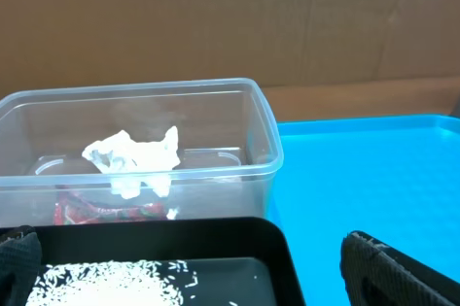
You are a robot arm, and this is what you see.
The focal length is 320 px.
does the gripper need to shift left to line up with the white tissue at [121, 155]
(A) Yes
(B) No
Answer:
(A)
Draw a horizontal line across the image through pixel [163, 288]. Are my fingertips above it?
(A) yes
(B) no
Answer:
(A)
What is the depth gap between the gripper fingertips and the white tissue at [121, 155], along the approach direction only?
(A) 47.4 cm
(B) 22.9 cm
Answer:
(B)
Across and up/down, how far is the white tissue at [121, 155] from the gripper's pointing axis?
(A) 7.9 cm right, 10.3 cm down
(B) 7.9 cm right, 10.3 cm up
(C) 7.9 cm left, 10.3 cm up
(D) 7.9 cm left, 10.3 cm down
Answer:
(D)
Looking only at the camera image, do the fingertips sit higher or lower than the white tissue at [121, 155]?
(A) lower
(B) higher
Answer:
(A)
